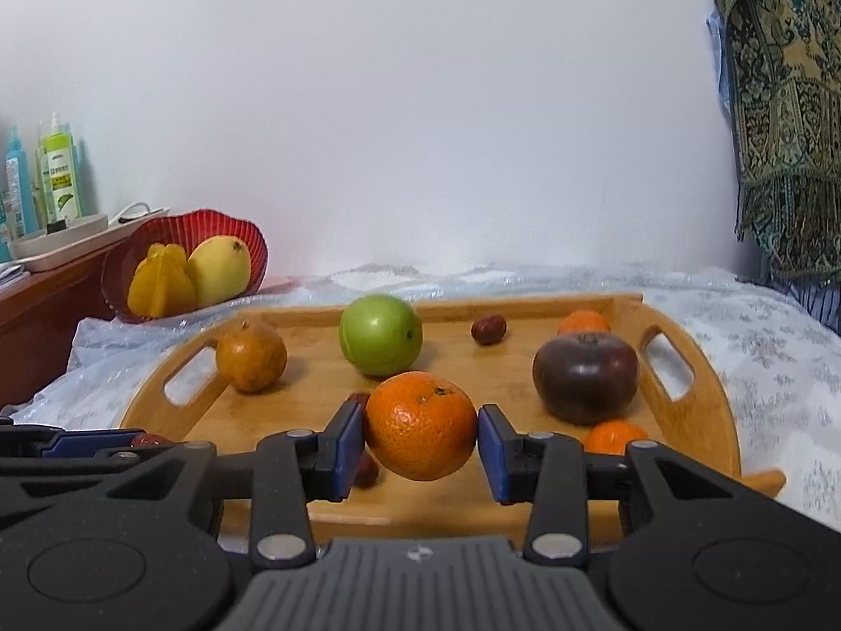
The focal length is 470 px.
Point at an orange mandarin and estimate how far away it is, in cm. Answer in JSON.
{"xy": [421, 424], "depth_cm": 13.4}
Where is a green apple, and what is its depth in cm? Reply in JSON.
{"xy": [381, 334], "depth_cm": 31.3}
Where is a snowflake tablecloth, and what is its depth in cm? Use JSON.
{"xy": [820, 388], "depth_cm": 26.1}
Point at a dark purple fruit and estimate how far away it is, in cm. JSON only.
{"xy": [586, 377], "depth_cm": 24.7}
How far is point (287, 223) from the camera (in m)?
0.731
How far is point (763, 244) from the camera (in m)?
0.499
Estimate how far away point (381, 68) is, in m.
0.637
